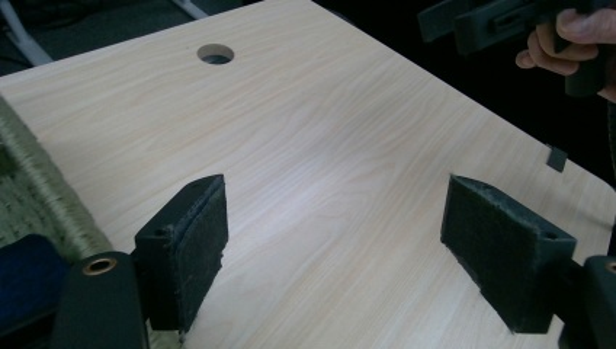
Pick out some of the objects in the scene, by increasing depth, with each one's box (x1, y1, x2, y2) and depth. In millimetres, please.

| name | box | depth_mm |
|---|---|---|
| small black plastic piece | [132, 174, 228, 333] | 74 |
| dark blue cloth | [0, 234, 70, 336] | 185 |
| woven basket | [0, 96, 182, 349] | 246 |
| small black plastic piece | [546, 147, 568, 173] | 429 |

